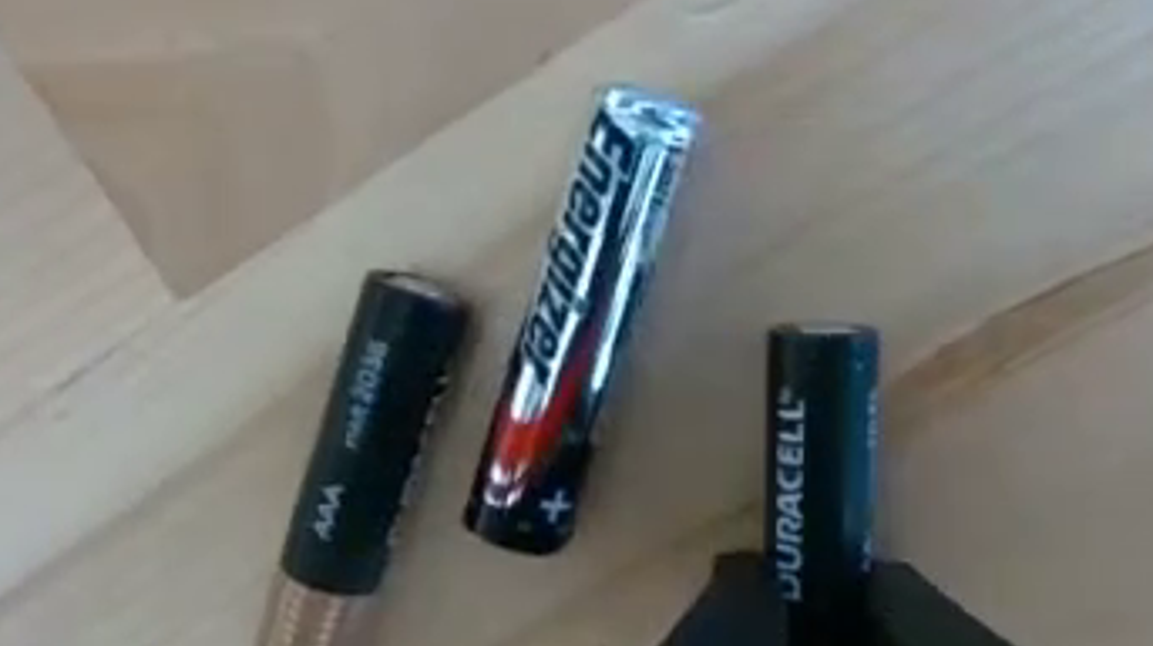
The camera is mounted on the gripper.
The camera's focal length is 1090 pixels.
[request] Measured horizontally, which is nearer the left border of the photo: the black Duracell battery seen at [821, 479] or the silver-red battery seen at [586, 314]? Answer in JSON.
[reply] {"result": "the silver-red battery"}
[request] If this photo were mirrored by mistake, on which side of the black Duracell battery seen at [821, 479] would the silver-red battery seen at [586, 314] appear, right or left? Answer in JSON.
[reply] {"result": "right"}
